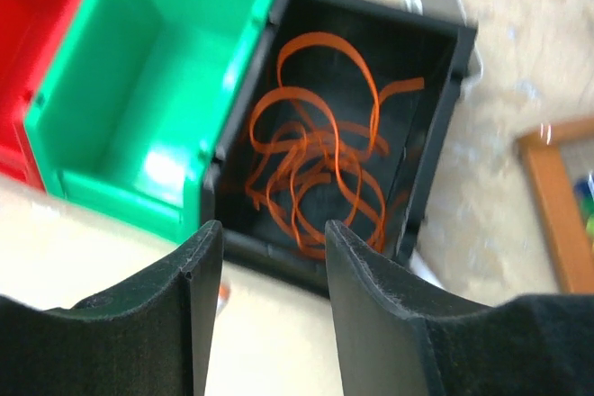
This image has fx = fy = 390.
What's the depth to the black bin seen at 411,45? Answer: 24.2 cm.
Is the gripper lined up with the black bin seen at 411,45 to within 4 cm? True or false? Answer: False.
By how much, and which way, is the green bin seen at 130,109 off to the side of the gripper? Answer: 11.7 cm left.
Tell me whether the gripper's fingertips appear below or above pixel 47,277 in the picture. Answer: Above.
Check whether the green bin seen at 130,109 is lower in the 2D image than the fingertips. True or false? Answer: False.
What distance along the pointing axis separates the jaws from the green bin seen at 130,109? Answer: 16.6 cm.
